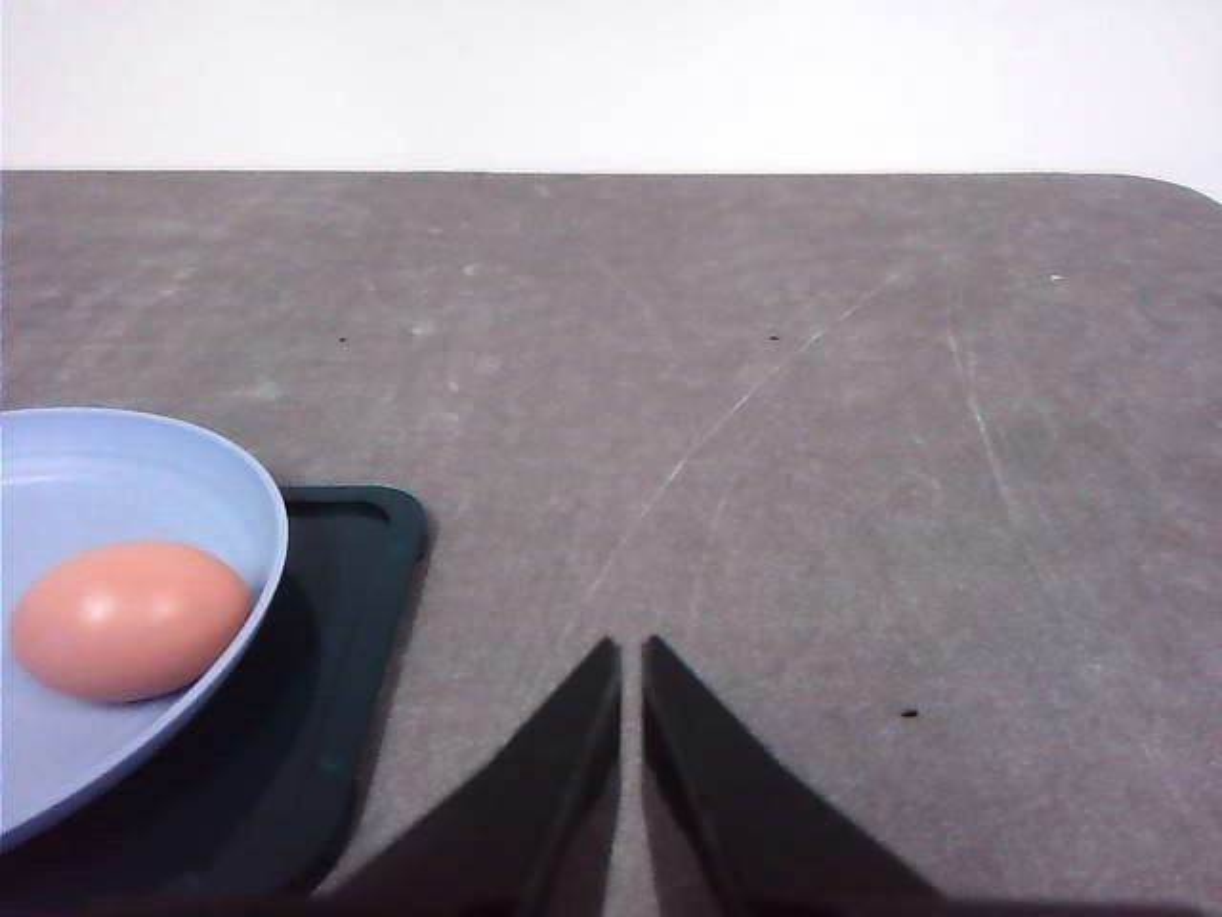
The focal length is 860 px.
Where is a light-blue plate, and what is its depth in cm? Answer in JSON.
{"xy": [90, 476], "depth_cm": 32.2}
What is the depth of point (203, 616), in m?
0.238
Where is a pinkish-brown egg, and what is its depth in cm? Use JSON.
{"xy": [125, 621], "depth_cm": 23.2}
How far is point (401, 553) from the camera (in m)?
0.304
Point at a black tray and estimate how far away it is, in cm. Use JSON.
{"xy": [239, 810], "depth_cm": 22.5}
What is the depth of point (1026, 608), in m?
0.297
